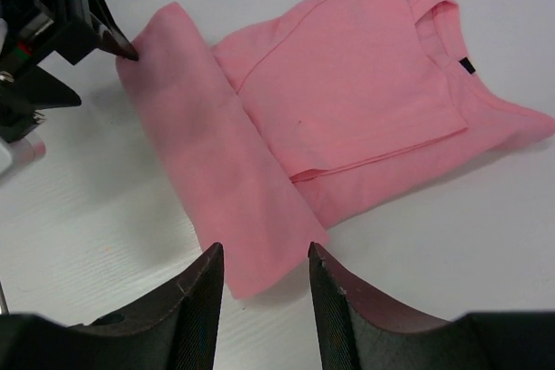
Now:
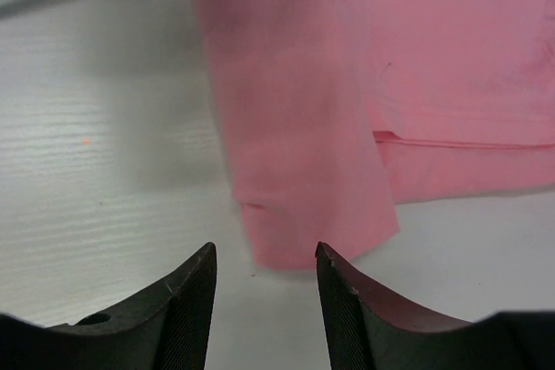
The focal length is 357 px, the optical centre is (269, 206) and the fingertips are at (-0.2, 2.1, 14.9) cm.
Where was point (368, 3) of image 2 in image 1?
[270, 88]
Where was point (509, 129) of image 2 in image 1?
[420, 130]
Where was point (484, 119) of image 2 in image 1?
[394, 131]
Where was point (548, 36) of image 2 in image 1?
[428, 51]
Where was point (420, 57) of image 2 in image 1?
[323, 107]
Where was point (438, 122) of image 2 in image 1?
[354, 147]
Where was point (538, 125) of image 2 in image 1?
[445, 118]
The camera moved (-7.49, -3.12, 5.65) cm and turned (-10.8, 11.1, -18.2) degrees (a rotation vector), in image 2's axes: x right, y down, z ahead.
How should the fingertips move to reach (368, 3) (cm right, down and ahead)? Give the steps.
In image 1: (270, 88)
Lens distortion: small
With the camera's turn undone = (270, 88) rotated by (10.8, -11.1, 18.2) degrees = (250, 3)
Parallax in x = 250 − 368 = -118 px
Pixels from centre = 250 − 269 = -19 px
Depth = (focal length × move right − pixels from centre × move ahead) / parallax = (357 × (-7.49) − (-19) × 5.65) / (-118) = (-2673.93 − (-107.35)) / (-118) = -2566.58 / (-118) = 21.8 cm
Right of the camera ≈ 6.1 cm
Down from the camera ≈ -12.6 cm
Offset = (right, down, depth) − fingertips = (6.1, -12.6, 21.8) − (-0.2, 2.1, 14.9) = (6.3, -14.7, 6.9) cm
Between the fingers? no
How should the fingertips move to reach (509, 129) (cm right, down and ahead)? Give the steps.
In image 1: (420, 130)
Lens distortion: small
With the camera's turn undone = (420, 130) rotated by (10.8, -11.1, 18.2) degrees = (375, 105)
Parallax in x = 375 − 509 = -134 px
Pixels from centre = 375 − 269 = 106 px
Depth = (focal length × move right − pixels from centre × move ahead) / parallax = (357 × (-7.49) − 106 × 5.65) / (-134) = (-2673.93 − 598.9) / (-134) = -3272.83 / (-134) = 24.4 cm
Right of the camera ≈ 16.7 cm
Down from the camera ≈ -5.3 cm
Offset = (right, down, depth) − fingertips = (16.7, -5.3, 24.4) − (-0.2, 2.1, 14.9) = (16.9, -7.4, 9.5) cm
Between the fingers? no
